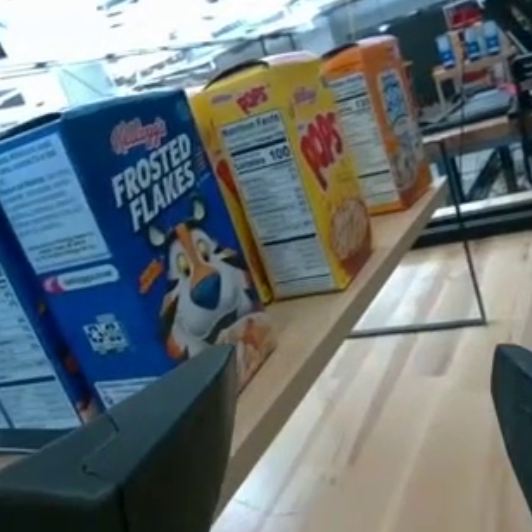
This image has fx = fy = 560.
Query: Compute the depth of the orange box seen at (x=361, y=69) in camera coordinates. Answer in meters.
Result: approximately 0.389 m
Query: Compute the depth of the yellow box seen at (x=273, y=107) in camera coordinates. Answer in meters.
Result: approximately 0.271 m
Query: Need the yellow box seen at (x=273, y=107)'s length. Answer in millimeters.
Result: approximately 120 mm
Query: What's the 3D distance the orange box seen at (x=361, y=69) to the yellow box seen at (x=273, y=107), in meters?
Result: approximately 0.143 m
